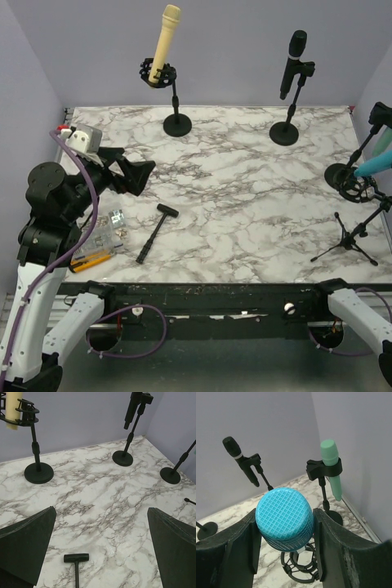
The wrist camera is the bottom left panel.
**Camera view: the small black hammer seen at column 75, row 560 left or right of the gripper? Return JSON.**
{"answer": "left"}

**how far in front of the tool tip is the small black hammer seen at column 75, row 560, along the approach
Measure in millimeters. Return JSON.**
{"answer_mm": 61}

